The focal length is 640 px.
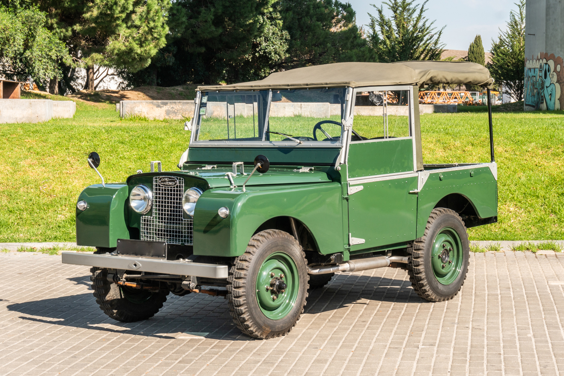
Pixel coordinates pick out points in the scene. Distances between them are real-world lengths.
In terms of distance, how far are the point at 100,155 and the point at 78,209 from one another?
8.68 meters

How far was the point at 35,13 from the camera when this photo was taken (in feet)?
81.6

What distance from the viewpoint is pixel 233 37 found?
33.6m

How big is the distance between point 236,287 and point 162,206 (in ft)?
3.41

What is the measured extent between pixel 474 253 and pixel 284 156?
13.8 ft

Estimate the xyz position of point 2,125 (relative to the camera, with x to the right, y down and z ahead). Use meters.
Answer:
(-7.20, -1.62, 16.44)

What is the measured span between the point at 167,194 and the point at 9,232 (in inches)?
251

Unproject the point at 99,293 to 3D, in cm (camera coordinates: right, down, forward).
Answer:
(-164, 95, 575)

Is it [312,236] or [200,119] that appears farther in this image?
[200,119]

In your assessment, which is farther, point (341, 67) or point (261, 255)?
point (341, 67)

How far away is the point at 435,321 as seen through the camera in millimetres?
5840

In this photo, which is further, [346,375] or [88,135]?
[88,135]

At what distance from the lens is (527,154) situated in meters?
13.2

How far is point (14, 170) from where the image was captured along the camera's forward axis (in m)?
13.0

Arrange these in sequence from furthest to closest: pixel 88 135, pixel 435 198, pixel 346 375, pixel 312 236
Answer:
pixel 88 135 → pixel 435 198 → pixel 312 236 → pixel 346 375

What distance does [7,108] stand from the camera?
17062 mm

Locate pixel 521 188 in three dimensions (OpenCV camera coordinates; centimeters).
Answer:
(435, 1, 1159)

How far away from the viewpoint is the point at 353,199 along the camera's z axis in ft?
18.7

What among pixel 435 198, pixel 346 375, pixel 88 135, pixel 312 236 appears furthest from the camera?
pixel 88 135

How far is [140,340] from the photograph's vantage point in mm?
5395

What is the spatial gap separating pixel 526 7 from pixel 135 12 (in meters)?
16.9

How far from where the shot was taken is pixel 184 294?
5816mm

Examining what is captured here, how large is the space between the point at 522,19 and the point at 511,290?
43.6 m
